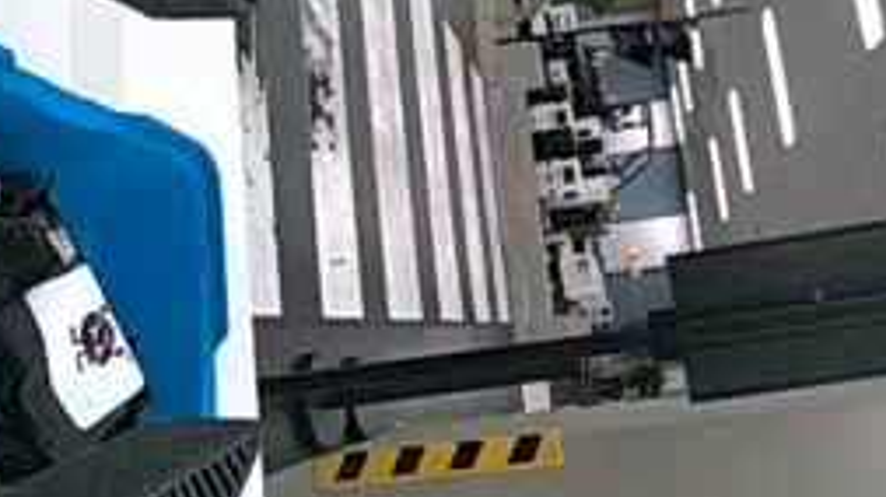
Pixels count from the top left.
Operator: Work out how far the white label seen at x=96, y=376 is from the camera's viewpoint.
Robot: 0.346 meters
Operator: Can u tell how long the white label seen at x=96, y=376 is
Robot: 0.067 meters
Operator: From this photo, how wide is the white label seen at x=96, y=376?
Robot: 0.034 meters
